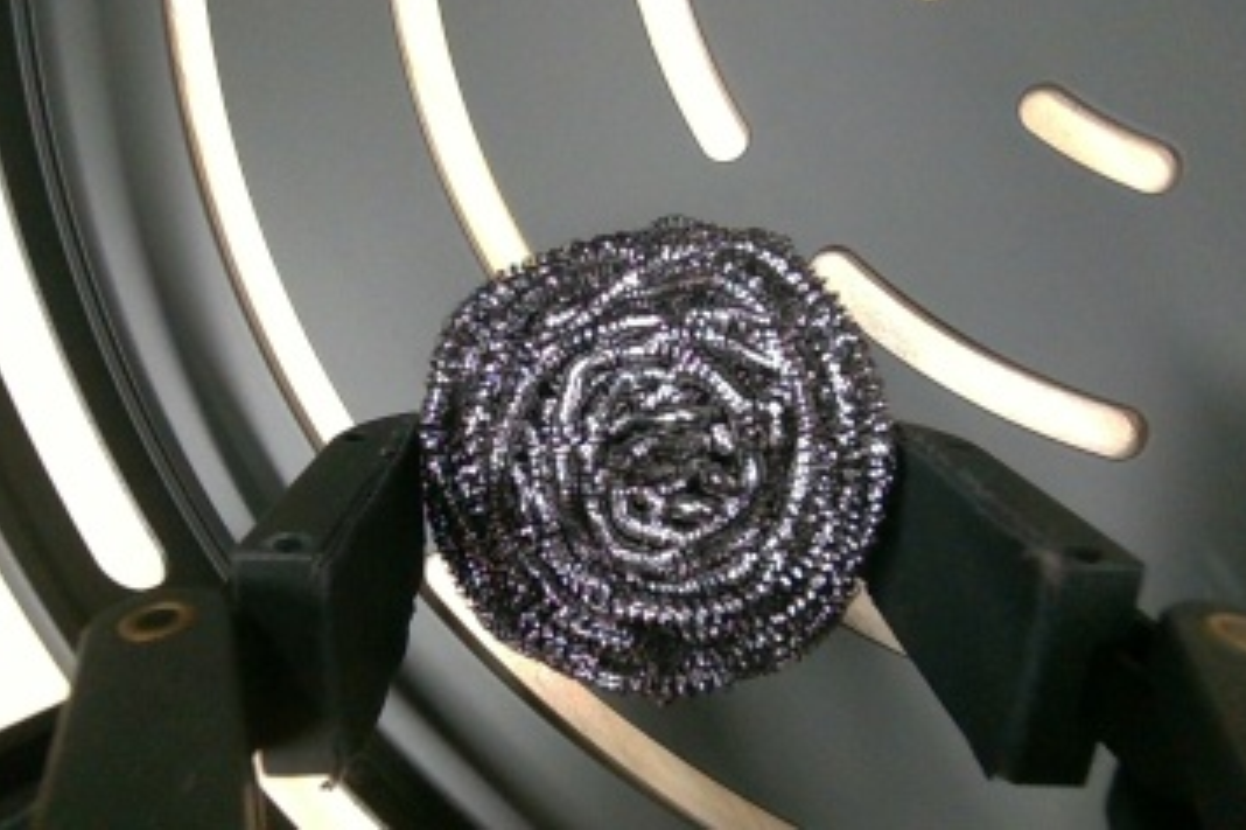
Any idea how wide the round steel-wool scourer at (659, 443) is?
Probably around 4.6 centimeters.
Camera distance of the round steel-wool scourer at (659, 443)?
Depth: 7.2 centimeters.
